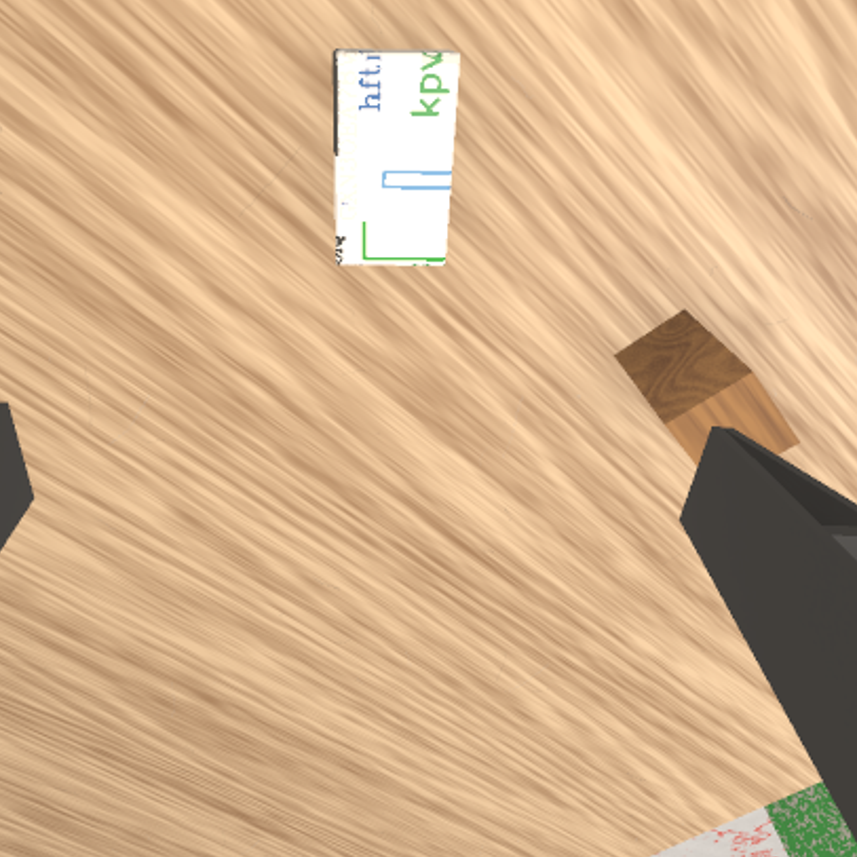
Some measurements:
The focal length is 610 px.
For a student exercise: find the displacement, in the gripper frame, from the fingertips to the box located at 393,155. 8mm right, then 25mm up, then 111mm forward.
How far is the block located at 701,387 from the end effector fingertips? 152mm.
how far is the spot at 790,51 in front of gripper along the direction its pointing 137mm.
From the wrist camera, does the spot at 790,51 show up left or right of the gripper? Right.
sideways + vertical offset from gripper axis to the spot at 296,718 40mm left, then 290mm down.
